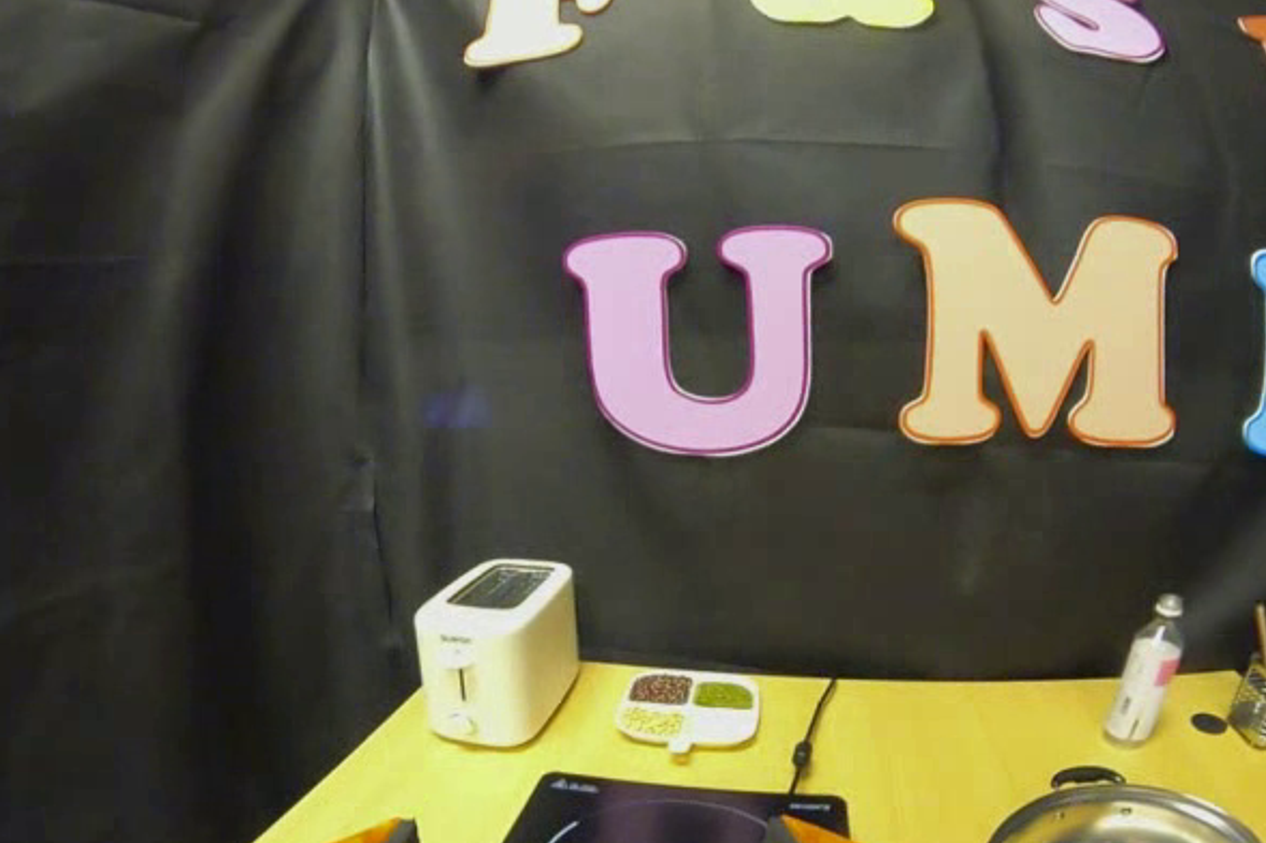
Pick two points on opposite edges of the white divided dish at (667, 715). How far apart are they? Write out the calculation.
True size: about 15.8 cm
Edge pixels: (615, 713), (757, 713)
Apparent size = 757 - 615 = 142 px
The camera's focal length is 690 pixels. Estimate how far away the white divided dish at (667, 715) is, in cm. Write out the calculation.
Depth = focal length * true size / apparent size = 690 * 15.8 / 142 = 76.8 cm
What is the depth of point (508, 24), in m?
0.708
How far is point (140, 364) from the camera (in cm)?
62.7
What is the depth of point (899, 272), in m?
0.656
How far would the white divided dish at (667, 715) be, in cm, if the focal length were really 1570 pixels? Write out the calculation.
Depth = focal length * true size / apparent size = 1570 * 15.8 / 142 = 174.7 cm
